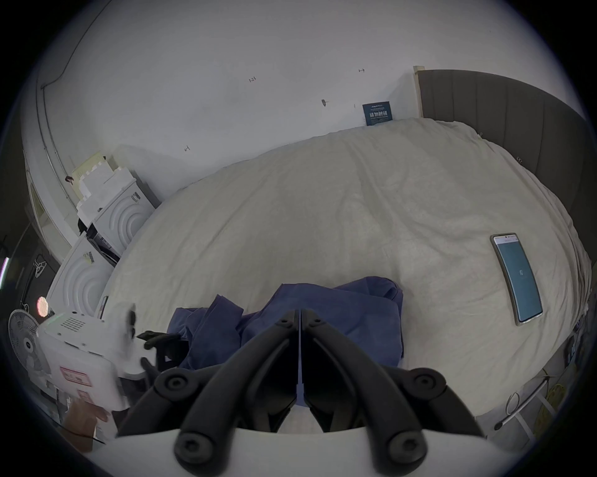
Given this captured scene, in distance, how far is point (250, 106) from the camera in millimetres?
837

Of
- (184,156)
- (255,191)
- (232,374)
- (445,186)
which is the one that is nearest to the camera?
(232,374)

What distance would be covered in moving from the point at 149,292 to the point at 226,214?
0.351 metres

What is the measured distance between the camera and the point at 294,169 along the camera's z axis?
0.586 m

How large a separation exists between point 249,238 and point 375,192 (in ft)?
0.983

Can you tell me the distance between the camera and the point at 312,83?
739 millimetres

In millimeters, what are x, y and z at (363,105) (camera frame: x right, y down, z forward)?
(381, -789, 801)

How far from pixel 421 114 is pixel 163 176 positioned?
1.953m

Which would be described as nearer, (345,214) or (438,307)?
(438,307)

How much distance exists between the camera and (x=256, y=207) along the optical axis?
18.83 inches

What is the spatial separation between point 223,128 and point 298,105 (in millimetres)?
499

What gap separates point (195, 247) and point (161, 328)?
24.4cm

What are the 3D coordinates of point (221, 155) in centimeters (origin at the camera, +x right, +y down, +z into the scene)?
(-53.2, -57.5, 106.1)

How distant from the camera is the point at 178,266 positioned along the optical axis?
0.419 metres

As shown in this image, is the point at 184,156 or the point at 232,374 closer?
the point at 232,374

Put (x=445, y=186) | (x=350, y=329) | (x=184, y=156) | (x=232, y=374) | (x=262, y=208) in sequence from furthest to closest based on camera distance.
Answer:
(x=184, y=156) > (x=262, y=208) > (x=445, y=186) > (x=350, y=329) > (x=232, y=374)

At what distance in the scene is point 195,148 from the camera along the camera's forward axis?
1.012 m

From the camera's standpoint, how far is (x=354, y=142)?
60.9 cm

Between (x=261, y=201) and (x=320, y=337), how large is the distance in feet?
1.537

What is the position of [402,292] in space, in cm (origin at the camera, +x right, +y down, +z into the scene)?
(13.0, 6.7, 19.0)

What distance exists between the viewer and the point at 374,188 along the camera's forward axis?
36.6 centimetres

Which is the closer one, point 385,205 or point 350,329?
point 350,329

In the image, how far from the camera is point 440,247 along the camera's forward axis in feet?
0.725
